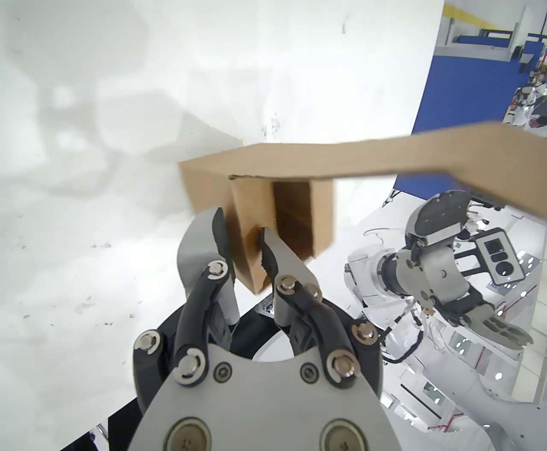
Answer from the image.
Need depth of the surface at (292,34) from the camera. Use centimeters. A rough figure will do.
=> approx. 18 centimeters
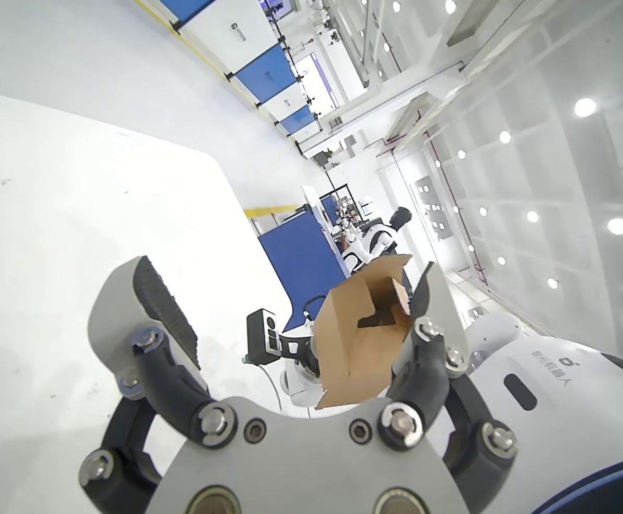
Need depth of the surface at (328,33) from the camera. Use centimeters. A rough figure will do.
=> approx. 589 centimeters
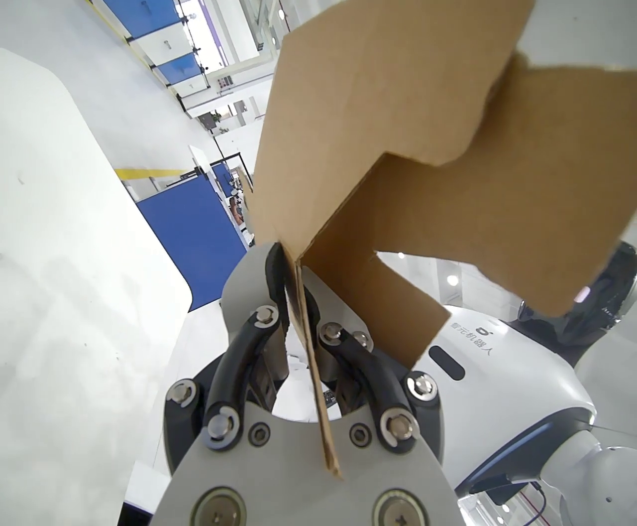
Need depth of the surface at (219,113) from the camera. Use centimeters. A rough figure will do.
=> approx. 620 centimeters
